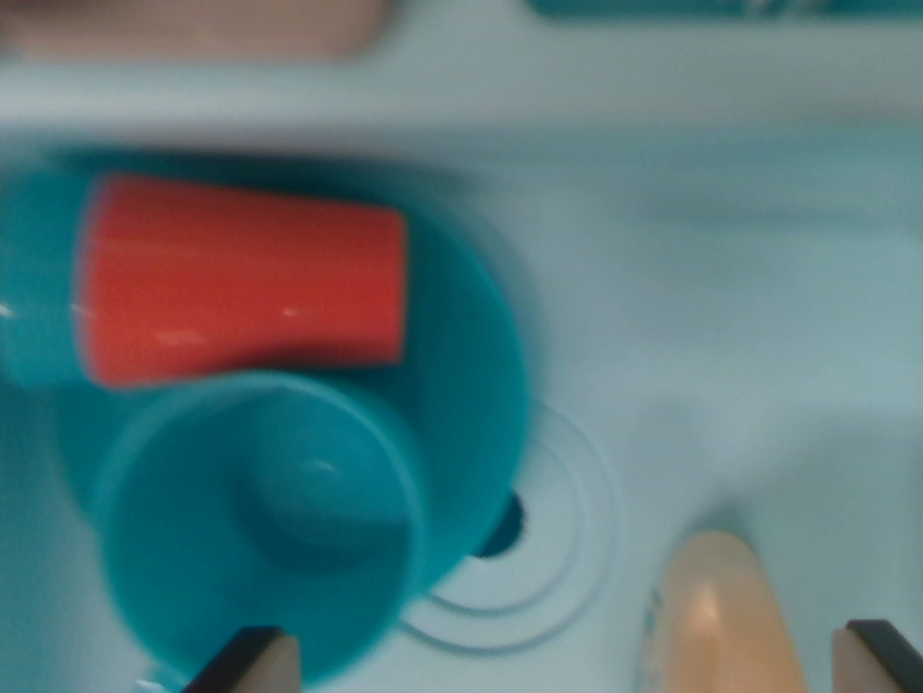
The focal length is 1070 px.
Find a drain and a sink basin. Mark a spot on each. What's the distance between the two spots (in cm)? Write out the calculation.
Drain: pixel (539, 571), depth ≈ 23.9 cm
Sink basin: pixel (809, 341), depth ≈ 23.3 cm
Offset in the image plane ≈ 7.8 cm
Depth offset = 23.9 - 23.3 = 0.6 cm
Distance = √(offset in the image plane² + depth offset²) = √(7.8² + 0.6²) = 7.8 cm
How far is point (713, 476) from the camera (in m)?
0.24
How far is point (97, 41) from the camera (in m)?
0.15
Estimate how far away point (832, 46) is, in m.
0.17
